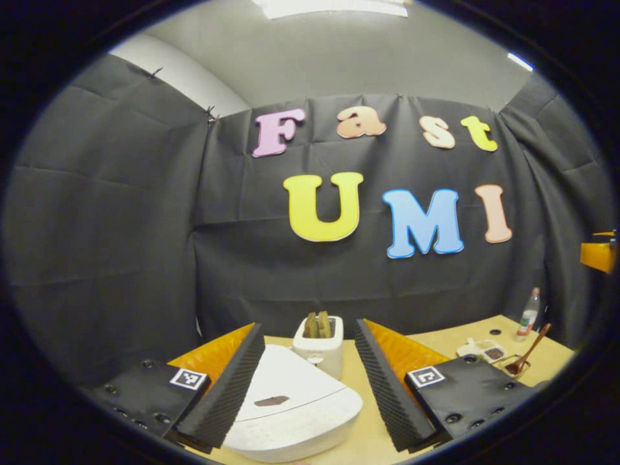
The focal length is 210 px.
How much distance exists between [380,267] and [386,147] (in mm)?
602

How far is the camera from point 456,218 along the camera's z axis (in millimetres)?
694

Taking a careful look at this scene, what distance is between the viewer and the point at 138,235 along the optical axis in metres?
0.657

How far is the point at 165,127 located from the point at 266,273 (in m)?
1.030

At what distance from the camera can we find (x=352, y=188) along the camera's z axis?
2.730 ft

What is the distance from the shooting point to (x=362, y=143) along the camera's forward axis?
843mm

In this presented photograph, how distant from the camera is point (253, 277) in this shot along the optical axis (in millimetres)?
882

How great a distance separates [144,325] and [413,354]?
0.997 metres

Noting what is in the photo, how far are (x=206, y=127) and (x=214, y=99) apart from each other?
1331 millimetres

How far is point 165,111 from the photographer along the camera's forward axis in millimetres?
728

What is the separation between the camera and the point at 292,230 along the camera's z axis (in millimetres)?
868

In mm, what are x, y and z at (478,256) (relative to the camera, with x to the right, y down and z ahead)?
(710, 109, 646)

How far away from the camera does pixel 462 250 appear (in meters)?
0.676

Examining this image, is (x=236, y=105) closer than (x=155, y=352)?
No

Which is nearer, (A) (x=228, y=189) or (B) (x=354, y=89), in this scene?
(A) (x=228, y=189)

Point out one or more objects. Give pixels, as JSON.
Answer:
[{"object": "white rice cooker", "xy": [292, 414]}, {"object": "spoon", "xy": [527, 355]}, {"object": "dark button", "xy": [270, 401]}, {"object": "bottle", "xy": [529, 313]}]

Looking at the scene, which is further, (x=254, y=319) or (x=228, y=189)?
(x=228, y=189)

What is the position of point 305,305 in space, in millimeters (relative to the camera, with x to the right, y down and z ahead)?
(-19, 348, 820)
